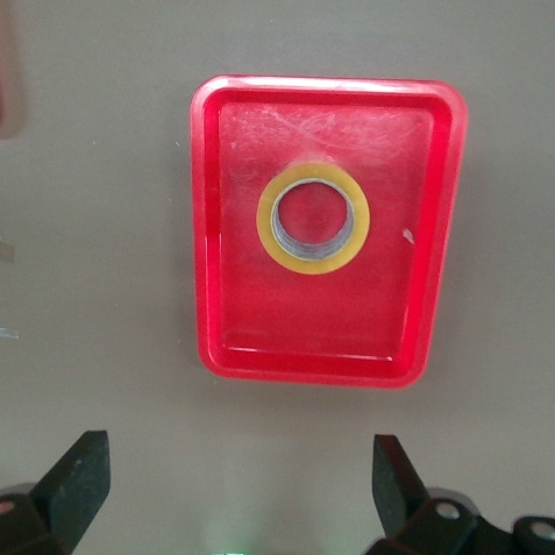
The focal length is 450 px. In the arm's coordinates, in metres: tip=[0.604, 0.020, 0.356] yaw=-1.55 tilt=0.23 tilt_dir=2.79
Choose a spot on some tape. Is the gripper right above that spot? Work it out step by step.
Tape: pixel (325, 256)
Spot straight below the gripper: (288, 232)
Gap right in the picture ~ 0.040 m
Gap up in the picture ~ -0.018 m
Picture right, in the arm's axes = (cos(yaw), sin(yaw)) = (cos(-1.55), sin(-1.55)) = (0.021, -1.000)
Picture up, in the arm's axes = (-sin(yaw), cos(yaw)) = (1.000, 0.021)
Move = gap right * picture right + gap up * picture up = 0.040 * (0.021, -1.000) + (-0.018) * (1.000, 0.021) = (-0.017, -0.040) m
New position = tip + move = (0.604, 0.020) + (-0.017, -0.040) = (0.587, -0.020) m
Distance to move = sqrt((-0.017)**2 + (-0.040)**2) = 0.043 m
Lined up (within 0.02 m)? 0.043 >= 0.02, so no
